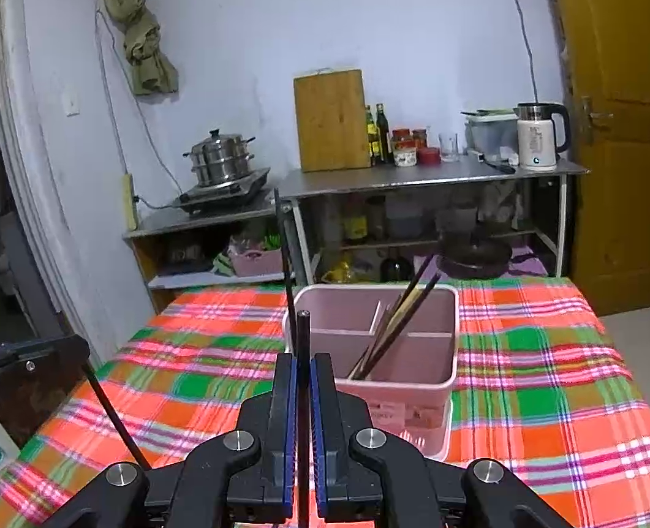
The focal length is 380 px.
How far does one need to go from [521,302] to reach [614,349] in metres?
0.175

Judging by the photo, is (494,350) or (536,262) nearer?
(494,350)

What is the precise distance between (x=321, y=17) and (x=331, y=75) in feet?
0.941

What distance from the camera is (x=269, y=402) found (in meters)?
0.091

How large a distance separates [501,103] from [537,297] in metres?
1.290

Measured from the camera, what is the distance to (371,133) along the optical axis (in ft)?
5.111

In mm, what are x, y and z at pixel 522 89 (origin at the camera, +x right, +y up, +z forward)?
(904, 784, 1407)

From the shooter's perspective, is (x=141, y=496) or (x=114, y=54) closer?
(x=141, y=496)

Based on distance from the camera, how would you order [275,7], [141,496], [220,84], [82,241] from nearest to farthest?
1. [141,496]
2. [82,241]
3. [275,7]
4. [220,84]

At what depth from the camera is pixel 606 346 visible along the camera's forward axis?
368 mm

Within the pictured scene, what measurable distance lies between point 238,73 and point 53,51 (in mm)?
852

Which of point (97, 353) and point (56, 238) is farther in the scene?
point (97, 353)

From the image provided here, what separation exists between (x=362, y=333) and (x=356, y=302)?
4.7 cm

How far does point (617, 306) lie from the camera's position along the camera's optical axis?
1.364 meters

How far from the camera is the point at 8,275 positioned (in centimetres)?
191.1

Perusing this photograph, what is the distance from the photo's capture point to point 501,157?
1.327m

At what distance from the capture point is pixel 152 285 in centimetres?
153.5

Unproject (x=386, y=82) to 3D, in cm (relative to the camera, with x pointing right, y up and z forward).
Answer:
(27.7, 79.1, 150.0)

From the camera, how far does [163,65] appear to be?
1.510 m

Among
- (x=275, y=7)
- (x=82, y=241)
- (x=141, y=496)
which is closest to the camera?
(x=141, y=496)

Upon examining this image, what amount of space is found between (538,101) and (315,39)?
3.445 feet

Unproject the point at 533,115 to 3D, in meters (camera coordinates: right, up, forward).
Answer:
(0.728, 0.510, 1.085)

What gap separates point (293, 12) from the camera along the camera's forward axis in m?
1.415
